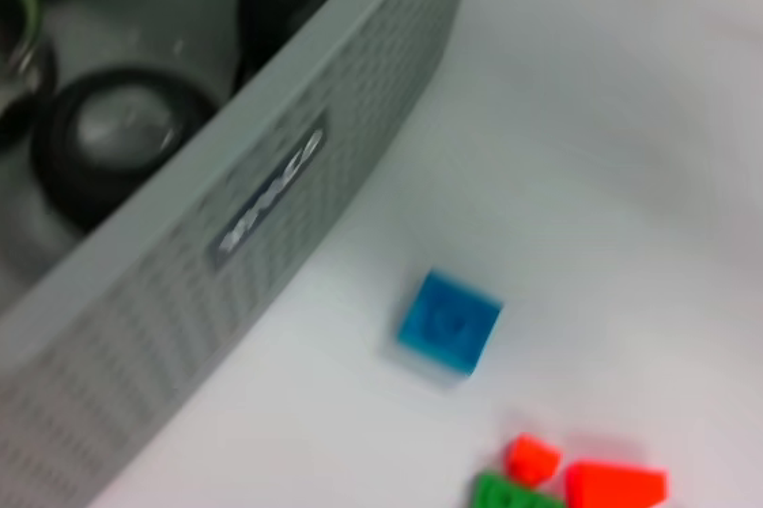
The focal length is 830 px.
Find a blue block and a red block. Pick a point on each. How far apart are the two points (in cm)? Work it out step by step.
Blue block: at (448, 325), depth ≈ 31.9 cm
Red block: at (533, 461), depth ≈ 29.3 cm
Gap in the image plane ≈ 5.1 cm
Depth gap = 31.9 - 29.3 = 2.6 cm
Total distance = √(gap in the image plane² + depth gap²) = √(5.1² + 2.6²) = 5.7 cm
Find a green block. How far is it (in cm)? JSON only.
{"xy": [499, 499], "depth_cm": 29.2}
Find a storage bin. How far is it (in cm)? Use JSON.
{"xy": [59, 363], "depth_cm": 18.3}
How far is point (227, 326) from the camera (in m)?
0.28
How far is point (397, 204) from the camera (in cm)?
35.4
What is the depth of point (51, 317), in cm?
15.7
